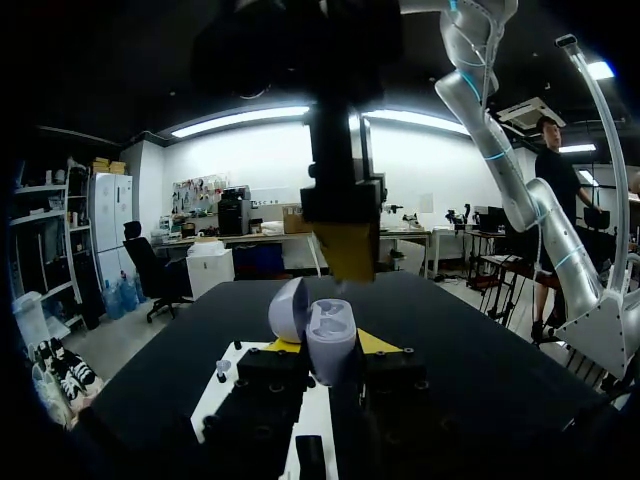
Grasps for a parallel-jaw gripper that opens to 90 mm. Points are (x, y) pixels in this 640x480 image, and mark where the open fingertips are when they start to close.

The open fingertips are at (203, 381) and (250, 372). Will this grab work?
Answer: Yes

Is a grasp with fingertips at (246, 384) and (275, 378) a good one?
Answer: No

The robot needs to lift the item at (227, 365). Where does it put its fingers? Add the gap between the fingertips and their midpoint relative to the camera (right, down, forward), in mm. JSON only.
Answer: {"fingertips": [[212, 378], [240, 375]], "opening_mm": 39, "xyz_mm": [-141, 162, 212]}

